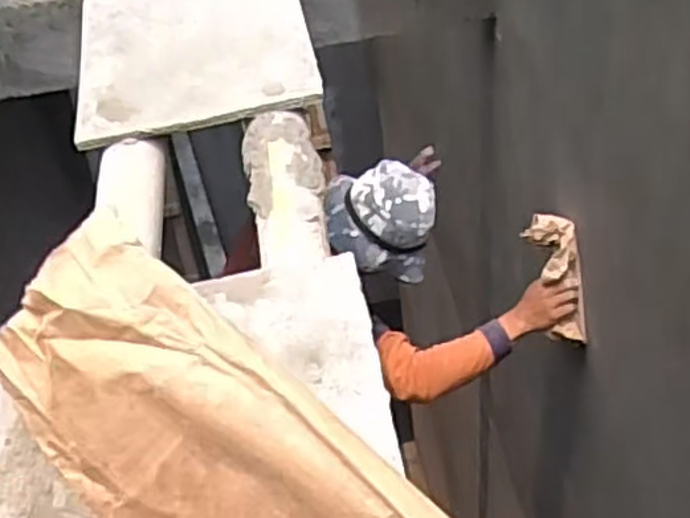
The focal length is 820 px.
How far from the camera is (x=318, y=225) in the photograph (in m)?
0.906

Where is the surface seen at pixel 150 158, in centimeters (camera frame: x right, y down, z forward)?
(-23.5, -12.2, 101.3)

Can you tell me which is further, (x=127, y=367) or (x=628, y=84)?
(x=628, y=84)

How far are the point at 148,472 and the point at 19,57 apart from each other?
1.575 meters

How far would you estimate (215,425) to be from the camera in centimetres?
30.3

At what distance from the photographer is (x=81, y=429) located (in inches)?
12.62

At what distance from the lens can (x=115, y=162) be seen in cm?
102.1

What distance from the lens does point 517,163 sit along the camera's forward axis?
1.896 metres

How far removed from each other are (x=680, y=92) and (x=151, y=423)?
0.906m

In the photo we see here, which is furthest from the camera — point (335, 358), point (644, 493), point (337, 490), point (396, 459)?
point (644, 493)

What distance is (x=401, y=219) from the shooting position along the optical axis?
1.590 meters

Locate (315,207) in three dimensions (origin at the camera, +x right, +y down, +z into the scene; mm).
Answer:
(-32, -58, 927)

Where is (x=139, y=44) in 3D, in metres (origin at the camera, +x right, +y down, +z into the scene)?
(-0.282, -0.296, 1.150)

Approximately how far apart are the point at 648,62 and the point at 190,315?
0.954 meters

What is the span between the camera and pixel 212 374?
11.89 inches

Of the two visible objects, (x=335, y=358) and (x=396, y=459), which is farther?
(x=335, y=358)

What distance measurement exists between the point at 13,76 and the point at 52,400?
1.553m

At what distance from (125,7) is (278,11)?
0.780 ft

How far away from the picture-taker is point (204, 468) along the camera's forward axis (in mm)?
316

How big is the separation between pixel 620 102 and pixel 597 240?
31.4 centimetres

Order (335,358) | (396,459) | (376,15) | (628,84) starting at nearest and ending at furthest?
(396,459) → (335,358) → (628,84) → (376,15)

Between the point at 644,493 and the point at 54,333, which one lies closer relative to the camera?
the point at 54,333

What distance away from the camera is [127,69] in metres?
1.109
